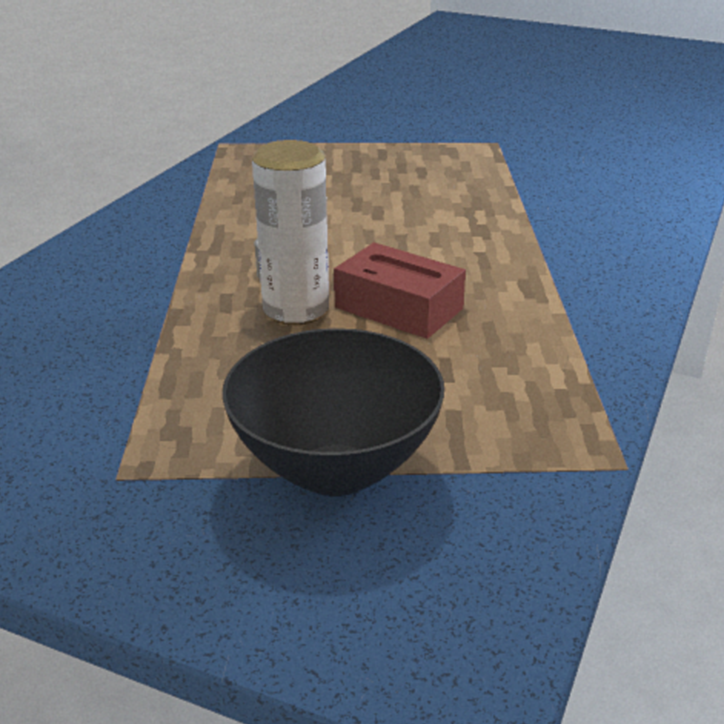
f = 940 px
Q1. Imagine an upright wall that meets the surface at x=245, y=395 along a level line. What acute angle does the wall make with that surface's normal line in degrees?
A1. Approx. 66 degrees.

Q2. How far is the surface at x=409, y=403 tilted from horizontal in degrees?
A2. Approx. 58 degrees.

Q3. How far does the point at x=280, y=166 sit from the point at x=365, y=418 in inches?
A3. Approx. 7.6 in.

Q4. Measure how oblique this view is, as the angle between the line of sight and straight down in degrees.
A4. Approx. 57 degrees.

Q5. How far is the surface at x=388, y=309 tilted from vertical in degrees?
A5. Approx. 0 degrees.

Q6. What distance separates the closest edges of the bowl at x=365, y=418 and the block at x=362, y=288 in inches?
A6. Approx. 4.3 in.

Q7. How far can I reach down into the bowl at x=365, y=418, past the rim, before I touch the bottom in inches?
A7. Approx. 2.5 in.

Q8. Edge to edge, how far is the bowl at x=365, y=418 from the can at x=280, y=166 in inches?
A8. Approx. 4.5 in.

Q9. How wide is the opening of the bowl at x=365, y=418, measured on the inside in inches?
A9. Approx. 5.0 in.

